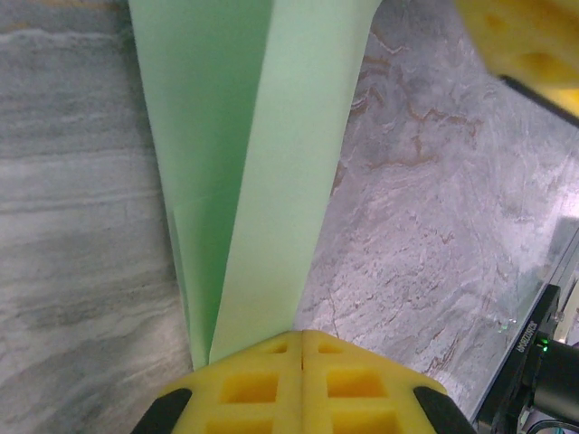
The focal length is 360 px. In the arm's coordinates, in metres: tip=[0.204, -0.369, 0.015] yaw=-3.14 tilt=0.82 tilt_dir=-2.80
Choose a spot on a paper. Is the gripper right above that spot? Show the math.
Paper: pixel (250, 79)
Where the gripper would land: (291, 346)
Offset right in the image ~ -0.016 m
Offset up in the image ~ 0.065 m
Image right, in the arm's axes = (cos(yaw), sin(yaw)) = (cos(-3.14), sin(-3.14)) = (-1.000, -0.002)
Image up, in the arm's axes = (-sin(yaw), cos(yaw)) = (0.002, -1.000)
Move = offset right * image right + offset up * image up = -0.016 * (-1.000, -0.002) + 0.065 * (0.002, -1.000) = (0.016, -0.065) m
Goal = tip + move = (0.204, -0.369) + (0.016, -0.065) = (0.220, -0.434) m
Distance to move = sqrt(0.016**2 + (-0.065)**2) = 0.067 m
Lined up (within 0.02 m)? 0.067 >= 0.02, so no
